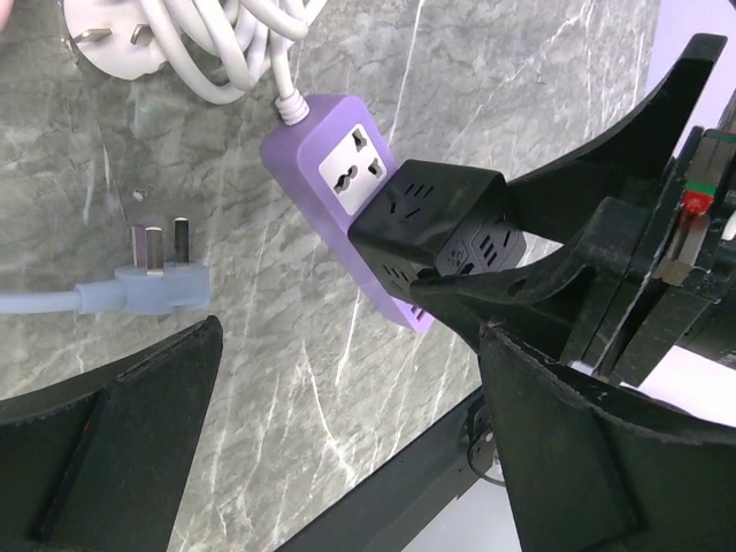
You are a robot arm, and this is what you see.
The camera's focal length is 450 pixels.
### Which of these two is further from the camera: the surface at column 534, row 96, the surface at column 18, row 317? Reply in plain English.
Between the surface at column 534, row 96 and the surface at column 18, row 317, the one lying at greater depth is the surface at column 534, row 96.

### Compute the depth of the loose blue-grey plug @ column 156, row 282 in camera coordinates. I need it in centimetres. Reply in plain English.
The range from the camera to the loose blue-grey plug @ column 156, row 282 is 17.4 cm.

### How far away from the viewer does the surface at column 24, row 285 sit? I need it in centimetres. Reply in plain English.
The range from the camera to the surface at column 24, row 285 is 17.0 cm.

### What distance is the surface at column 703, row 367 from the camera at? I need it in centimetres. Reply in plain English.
The range from the camera to the surface at column 703, row 367 is 63.6 cm.

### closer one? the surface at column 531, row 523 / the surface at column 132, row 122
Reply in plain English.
Comparing how far the surface at column 531, row 523 and the surface at column 132, row 122 are from the camera, the nearer is the surface at column 531, row 523.

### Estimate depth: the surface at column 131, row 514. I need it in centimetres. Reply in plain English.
In this image, the depth of the surface at column 131, row 514 is roughly 9.5 cm.

